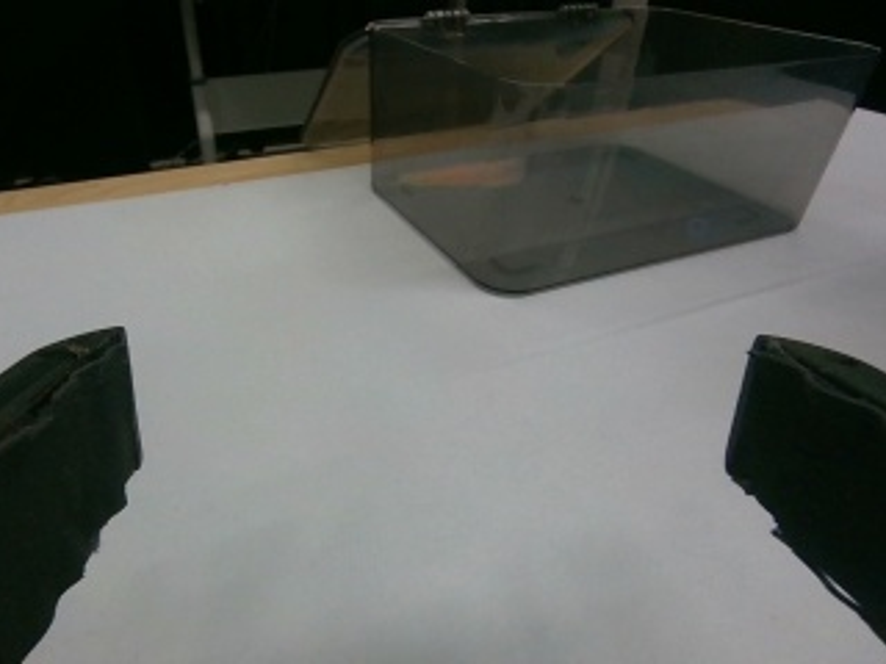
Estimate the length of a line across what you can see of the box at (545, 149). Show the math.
Real span: about 25.9 cm
Endpoints: (373, 158), (843, 134)
Apparent span = sqrt((843 - 373)^2 + (158 - 134)^2) = 471 px
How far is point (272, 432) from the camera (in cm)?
21.9
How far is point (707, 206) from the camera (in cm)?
31.1
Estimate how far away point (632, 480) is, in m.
0.202
